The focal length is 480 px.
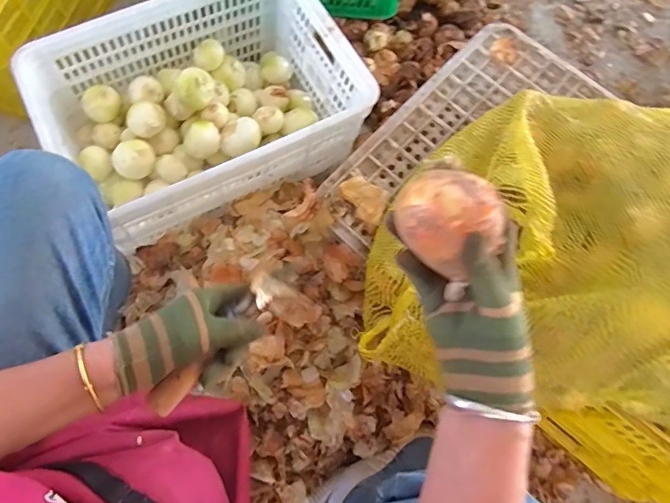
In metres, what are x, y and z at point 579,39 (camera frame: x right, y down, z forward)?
(0.577, -0.511, 1.161)

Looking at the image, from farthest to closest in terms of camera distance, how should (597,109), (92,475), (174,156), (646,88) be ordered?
(646,88), (174,156), (597,109), (92,475)

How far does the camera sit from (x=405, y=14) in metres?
1.054

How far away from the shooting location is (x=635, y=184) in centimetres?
63.5

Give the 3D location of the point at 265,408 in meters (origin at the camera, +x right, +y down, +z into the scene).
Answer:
(-0.114, 0.240, 0.779)

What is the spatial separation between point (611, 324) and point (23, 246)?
61.3 cm

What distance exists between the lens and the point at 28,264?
0.426 meters

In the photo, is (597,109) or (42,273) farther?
(597,109)

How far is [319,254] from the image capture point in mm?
761

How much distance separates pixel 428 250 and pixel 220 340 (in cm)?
20.0

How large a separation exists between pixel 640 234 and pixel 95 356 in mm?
613

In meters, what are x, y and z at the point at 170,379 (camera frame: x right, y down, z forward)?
(-0.150, 0.113, 0.434)

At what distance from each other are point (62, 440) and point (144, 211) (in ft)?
1.080

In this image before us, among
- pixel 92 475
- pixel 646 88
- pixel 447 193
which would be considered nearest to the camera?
pixel 447 193

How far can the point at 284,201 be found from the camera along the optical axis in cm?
87.0

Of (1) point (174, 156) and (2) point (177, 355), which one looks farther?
(1) point (174, 156)

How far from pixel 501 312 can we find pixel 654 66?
1.128 metres

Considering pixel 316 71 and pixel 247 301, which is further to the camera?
pixel 316 71

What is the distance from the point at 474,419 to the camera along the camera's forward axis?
0.380 m

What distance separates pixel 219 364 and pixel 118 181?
1.791ft

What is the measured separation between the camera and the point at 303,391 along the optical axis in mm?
772

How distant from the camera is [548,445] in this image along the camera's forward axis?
0.913 m

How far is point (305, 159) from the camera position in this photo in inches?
32.80
